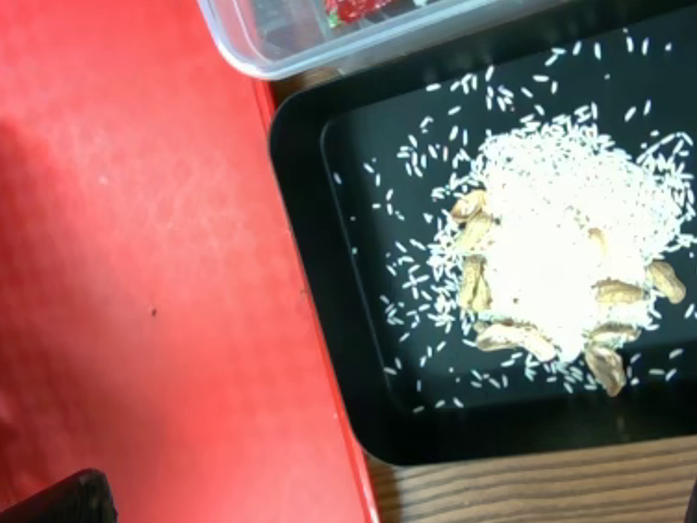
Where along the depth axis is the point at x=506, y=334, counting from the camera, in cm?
29.3
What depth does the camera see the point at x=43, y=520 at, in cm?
7.9
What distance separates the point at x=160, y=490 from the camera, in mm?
402
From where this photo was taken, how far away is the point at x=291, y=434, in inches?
14.1
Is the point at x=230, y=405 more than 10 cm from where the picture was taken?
Yep
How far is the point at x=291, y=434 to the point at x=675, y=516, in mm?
215
